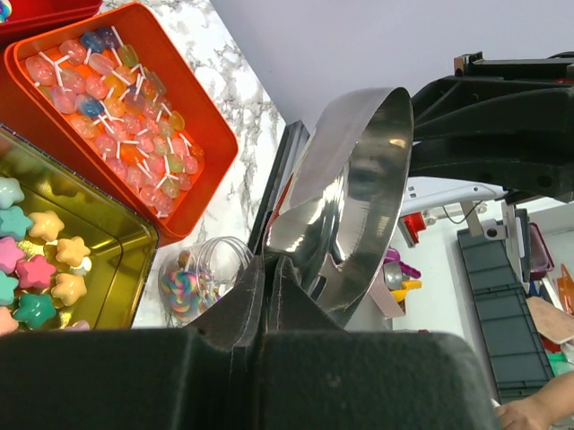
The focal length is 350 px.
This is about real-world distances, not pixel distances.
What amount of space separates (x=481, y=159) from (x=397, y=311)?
783 millimetres

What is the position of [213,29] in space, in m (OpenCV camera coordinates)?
(-0.127, -0.317, 0.580)

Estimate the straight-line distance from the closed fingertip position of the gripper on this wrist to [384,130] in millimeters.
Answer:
104

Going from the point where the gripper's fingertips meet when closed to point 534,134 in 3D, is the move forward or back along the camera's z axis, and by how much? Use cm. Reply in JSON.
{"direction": "forward", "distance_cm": 5.0}

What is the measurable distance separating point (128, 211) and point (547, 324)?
2514 mm

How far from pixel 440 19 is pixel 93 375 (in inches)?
29.24

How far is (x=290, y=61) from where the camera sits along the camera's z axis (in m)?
0.697

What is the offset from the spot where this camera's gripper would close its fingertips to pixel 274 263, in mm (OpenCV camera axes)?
(1, -2, -18)

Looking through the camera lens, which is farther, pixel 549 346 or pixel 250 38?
pixel 549 346

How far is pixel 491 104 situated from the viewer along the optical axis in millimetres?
197

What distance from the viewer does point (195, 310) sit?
13.46 inches

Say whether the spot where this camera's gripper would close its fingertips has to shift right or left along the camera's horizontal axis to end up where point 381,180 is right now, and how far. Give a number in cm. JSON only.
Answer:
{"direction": "right", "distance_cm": 6.2}

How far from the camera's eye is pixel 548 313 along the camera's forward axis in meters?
2.120

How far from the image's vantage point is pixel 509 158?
20.4cm

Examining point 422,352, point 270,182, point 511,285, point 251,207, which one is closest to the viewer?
point 422,352

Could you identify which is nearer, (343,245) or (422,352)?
(422,352)

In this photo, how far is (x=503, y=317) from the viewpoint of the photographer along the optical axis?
2.221m

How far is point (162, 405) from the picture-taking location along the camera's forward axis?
0.030 meters

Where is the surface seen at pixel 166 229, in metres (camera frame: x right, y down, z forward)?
(-0.103, 0.009, 0.294)

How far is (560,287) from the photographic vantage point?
2382mm

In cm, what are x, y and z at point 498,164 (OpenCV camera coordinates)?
(12.6, -3.3, 21.0)

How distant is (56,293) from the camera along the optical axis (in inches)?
9.64

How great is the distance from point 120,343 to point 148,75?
16.89 inches

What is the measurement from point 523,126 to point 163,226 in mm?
260

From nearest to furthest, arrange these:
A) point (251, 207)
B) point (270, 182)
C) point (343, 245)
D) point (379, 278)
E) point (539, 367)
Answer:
point (343, 245) → point (251, 207) → point (270, 182) → point (379, 278) → point (539, 367)

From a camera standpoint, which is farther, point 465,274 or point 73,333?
point 465,274

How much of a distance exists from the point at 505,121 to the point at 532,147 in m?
0.024
